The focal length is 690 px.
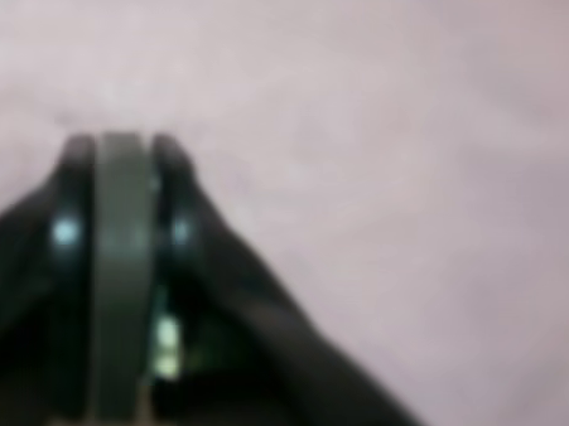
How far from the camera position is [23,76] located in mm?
118

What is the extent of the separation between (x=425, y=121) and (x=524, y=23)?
0.087 feet

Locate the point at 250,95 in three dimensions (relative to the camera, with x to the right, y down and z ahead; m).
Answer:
(-0.007, -0.022, 0.131)

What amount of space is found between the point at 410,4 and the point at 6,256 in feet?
0.301

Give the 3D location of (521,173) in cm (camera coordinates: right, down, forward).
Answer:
(4.4, -0.8, 15.0)

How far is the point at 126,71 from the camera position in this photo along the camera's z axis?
123 mm

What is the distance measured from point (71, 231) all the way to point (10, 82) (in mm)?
42

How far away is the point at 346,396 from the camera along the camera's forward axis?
0.072 m

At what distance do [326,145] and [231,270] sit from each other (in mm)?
53

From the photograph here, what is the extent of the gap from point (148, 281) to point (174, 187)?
15 millimetres

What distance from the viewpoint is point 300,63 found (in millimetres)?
134

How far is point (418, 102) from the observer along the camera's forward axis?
0.142 meters

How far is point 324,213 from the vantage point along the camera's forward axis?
0.139 m

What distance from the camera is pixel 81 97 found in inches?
4.76

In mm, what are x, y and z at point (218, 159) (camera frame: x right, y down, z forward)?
(-13, -10, 130)

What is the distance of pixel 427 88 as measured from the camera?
0.467ft

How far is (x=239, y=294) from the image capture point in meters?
0.086
